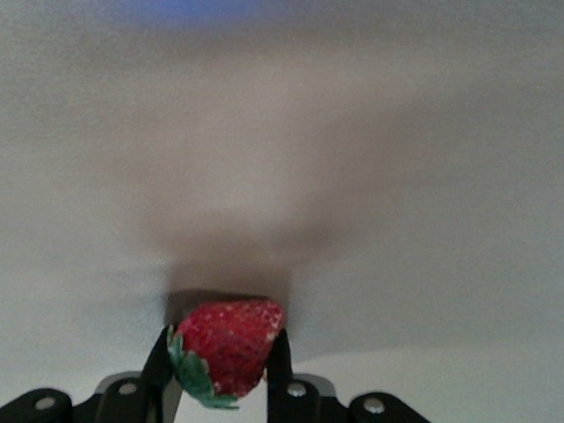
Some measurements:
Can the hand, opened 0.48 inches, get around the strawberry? No
